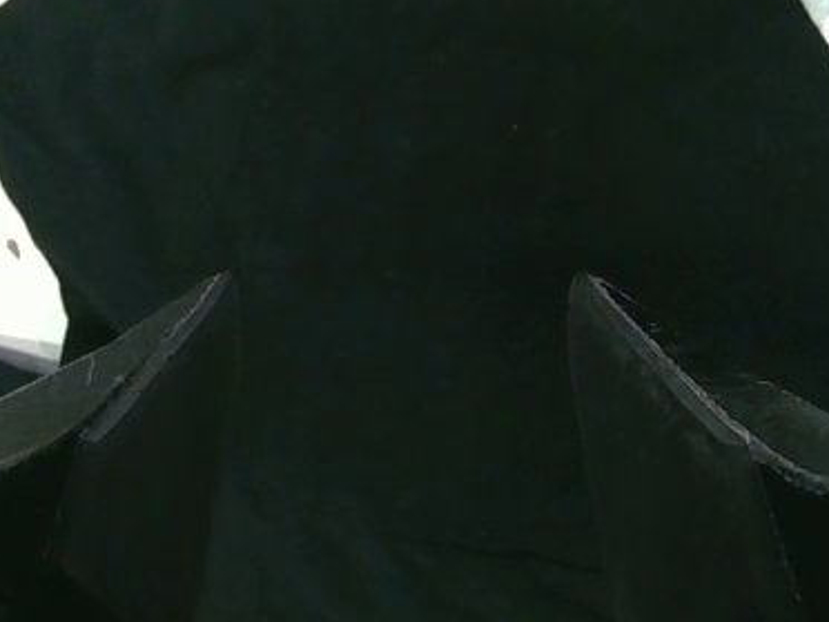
How much reach is still needed along the approach axis to get level with the black cloth at x=404, y=110 (cm)? Format: JSON
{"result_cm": 5.5}

